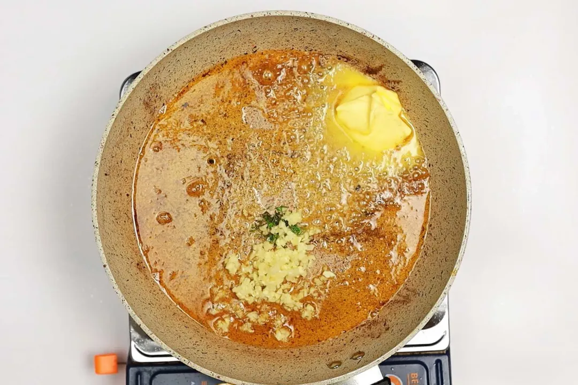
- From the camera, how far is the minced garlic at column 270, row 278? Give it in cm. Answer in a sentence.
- The camera sees the minced garlic at column 270, row 278 at a depth of 60.4 cm.
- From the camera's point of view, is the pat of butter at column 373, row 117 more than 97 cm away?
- no
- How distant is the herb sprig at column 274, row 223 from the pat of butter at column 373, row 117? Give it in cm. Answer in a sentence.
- The vector from the pat of butter at column 373, row 117 to the herb sprig at column 274, row 223 has a length of 11.1 cm.
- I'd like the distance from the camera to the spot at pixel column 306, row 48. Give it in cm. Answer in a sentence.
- Judging by eye, the spot at pixel column 306, row 48 is 61.1 cm from the camera.
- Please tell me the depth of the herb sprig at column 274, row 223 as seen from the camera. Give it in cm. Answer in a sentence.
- Looking through the camera, the herb sprig at column 274, row 223 is about 60.7 cm away.
